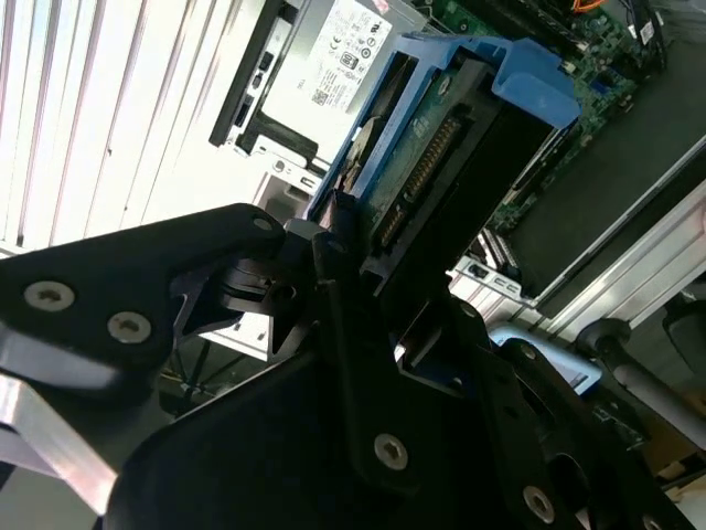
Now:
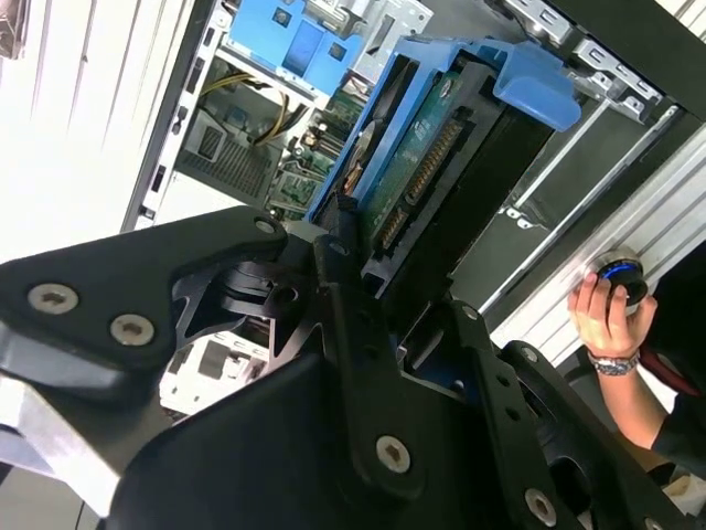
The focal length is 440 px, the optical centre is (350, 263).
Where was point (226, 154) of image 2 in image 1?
out of view
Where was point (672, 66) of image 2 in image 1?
out of view
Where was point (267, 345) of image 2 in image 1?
hidden
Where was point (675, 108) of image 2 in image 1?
out of view
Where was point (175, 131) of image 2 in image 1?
out of view
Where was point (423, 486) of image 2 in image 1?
on the gripper
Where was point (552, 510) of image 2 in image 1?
on the gripper
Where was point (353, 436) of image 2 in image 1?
on the gripper
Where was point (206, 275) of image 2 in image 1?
on the gripper
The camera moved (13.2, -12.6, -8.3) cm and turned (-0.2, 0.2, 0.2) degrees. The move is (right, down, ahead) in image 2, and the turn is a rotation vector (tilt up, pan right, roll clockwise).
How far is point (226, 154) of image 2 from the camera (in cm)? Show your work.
Match in image 1: out of view, so can't triangulate
Estimated depth ≈ 42.9 cm
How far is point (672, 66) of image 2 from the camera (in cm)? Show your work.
Match in image 1: out of view, so can't triangulate
Estimated depth ≈ 30.5 cm
